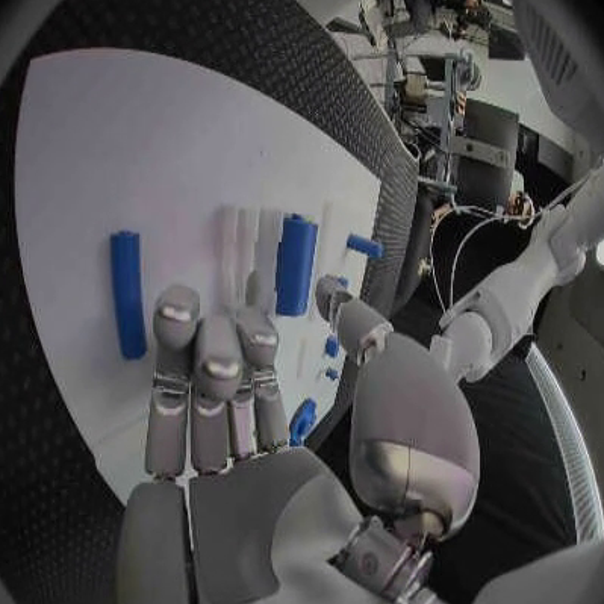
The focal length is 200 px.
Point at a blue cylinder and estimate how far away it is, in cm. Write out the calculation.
Position in the image: (295, 258)
Edges: (278, 263), (311, 268)
Apparent span = √((311 − 278)² + (268 − 263)²) = 33 px
True span ≈ 2.4 cm
Depth = focal length × true span / apparent span = 200 × 2.4 / 33 = 14.5 cm
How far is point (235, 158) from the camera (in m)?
0.104
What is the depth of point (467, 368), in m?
0.237
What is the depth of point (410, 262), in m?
1.174
